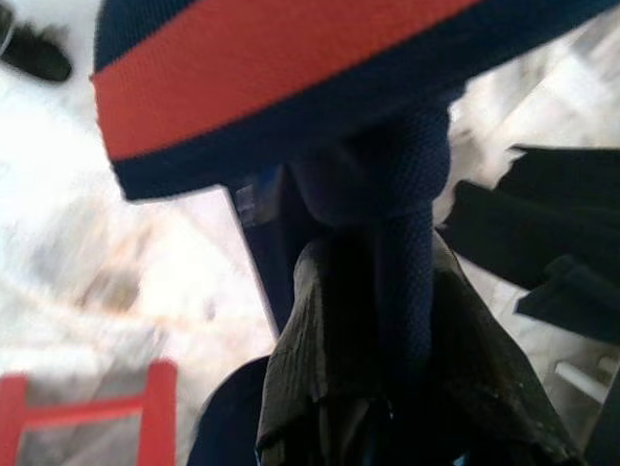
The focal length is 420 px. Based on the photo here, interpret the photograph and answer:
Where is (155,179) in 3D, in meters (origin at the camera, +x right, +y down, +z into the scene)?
(-0.025, -0.009, 0.066)

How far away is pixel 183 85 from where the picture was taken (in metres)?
0.060

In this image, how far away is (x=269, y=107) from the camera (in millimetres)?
56

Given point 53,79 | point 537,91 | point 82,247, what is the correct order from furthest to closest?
point 537,91
point 82,247
point 53,79

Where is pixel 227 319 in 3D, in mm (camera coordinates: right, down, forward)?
(-182, 189, 926)

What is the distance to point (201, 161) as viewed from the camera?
6.2cm

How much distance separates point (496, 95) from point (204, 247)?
76.6cm

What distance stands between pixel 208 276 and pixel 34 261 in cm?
31.3

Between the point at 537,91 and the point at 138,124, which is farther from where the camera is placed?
the point at 537,91

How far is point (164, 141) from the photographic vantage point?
0.207 ft

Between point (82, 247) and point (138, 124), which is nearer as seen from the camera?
point (138, 124)

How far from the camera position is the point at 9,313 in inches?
29.65

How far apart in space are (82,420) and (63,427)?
69mm

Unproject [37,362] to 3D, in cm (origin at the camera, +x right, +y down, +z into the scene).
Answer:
(-52.6, 24.8, 80.0)

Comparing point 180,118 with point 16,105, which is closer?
point 180,118

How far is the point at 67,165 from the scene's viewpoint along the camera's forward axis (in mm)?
711

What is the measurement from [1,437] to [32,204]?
38.6 centimetres

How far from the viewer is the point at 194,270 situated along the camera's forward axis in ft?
2.811

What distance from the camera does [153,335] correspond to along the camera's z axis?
2.862 feet

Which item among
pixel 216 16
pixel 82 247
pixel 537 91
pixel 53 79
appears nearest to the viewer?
pixel 216 16

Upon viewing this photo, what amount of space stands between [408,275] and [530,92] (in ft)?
3.864

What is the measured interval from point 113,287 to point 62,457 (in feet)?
1.329

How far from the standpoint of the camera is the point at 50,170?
704 mm
